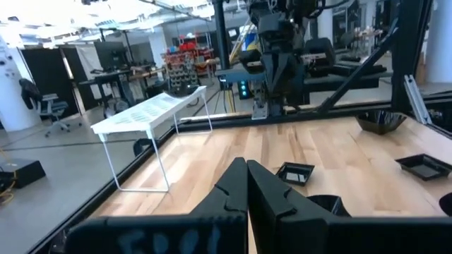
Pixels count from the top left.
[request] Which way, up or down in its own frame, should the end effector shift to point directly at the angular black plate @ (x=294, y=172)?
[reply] Down.
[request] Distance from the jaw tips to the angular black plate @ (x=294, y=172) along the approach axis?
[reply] 275 mm.
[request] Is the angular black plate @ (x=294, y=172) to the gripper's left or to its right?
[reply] Right.
